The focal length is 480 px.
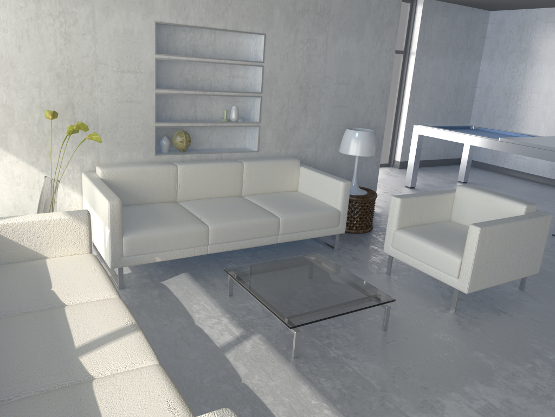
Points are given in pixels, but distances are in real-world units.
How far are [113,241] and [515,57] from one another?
6.96 m

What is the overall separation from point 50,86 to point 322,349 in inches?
97.4

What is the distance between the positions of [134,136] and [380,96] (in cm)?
249

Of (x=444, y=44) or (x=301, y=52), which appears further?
(x=444, y=44)

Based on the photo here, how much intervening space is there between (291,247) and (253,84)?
1455 millimetres

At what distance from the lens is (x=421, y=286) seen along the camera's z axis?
343 cm

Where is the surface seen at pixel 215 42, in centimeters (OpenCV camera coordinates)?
(-52, -138, 400)

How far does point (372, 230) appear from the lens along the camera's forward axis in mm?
4560

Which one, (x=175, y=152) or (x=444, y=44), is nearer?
(x=175, y=152)

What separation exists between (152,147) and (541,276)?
321cm

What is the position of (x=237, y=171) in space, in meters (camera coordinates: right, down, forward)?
(-0.33, -0.30, 3.93)

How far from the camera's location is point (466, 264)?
2968mm

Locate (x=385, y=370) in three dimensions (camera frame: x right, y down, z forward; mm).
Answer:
(545, 817, 2436)

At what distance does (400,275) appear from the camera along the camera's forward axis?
3599mm

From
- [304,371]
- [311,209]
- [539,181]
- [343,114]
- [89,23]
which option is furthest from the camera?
[539,181]

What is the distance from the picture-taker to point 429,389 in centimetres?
231

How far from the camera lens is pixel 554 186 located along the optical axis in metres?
7.10

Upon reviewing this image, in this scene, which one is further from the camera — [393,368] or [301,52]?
[301,52]

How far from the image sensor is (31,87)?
3202 millimetres

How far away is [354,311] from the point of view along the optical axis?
2623 mm

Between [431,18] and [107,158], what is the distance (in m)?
5.53

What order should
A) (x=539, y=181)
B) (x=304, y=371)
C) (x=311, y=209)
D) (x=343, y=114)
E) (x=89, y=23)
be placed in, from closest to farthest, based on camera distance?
(x=304, y=371) → (x=89, y=23) → (x=311, y=209) → (x=343, y=114) → (x=539, y=181)

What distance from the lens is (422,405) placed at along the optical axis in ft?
7.19
